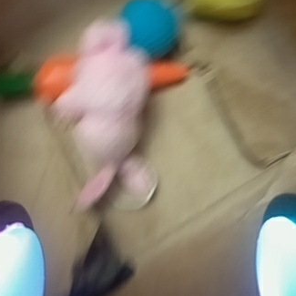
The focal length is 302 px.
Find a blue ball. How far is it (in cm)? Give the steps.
Location: (149, 25)
Endpoints: (128, 34), (178, 16)
Size in the image = sqrt((178 - 128)**2 + (34 - 16)**2) = 53 px
True size ~ 3.3 cm
Distance = focal length * true size / size in the image = 302 * 3.3 / 53 = 18.8 cm
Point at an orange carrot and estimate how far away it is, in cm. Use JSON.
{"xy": [59, 76], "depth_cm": 18.2}
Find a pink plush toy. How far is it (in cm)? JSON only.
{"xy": [107, 98], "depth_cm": 15.3}
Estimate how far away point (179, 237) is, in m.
0.181
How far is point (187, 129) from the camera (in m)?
0.199
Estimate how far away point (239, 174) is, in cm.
19.1
